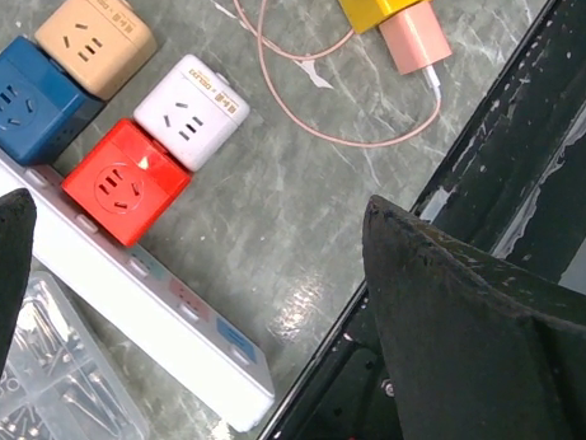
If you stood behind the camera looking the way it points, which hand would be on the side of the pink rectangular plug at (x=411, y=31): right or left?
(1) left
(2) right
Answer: 2
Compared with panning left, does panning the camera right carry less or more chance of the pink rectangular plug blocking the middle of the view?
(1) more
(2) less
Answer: 1
